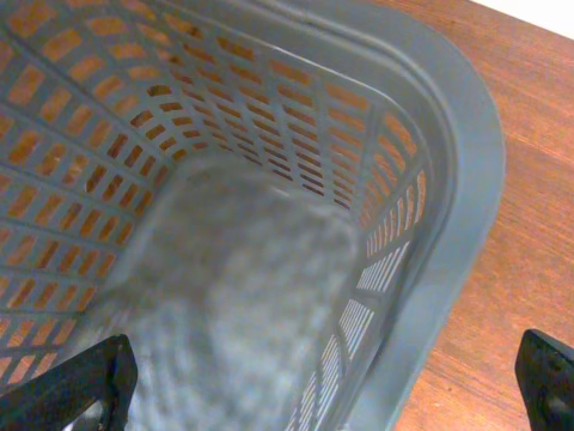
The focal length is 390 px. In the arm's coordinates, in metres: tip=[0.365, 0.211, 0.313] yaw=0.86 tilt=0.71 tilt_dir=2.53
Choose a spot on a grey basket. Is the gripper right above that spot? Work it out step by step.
Grey basket: at (471, 133)
Going straight down, the gripper lands at: (354, 323)
Gap right in the image ≈ 0.050 m
Gap up in the image ≈ 0.075 m
Image right, in the arm's axes = (cos(yaw), sin(yaw)) = (cos(0.86), sin(0.86)) = (0.652, 0.758)
Image up, in the arm's axes = (-sin(yaw), cos(yaw)) = (-0.758, 0.652)
Move = gap right * image right + gap up * image up = 0.050 * (0.652, 0.758) + 0.075 * (-0.758, 0.652) = (-0.024, 0.087) m
Target = tip + move = (0.365, 0.211) + (-0.024, 0.087) = (0.341, 0.298) m
Length of the move = sqrt((-0.024)^2 + 0.087^2) = 0.090 m
Lined up (within 0.02 m)? 0.090 >= 0.02, so no
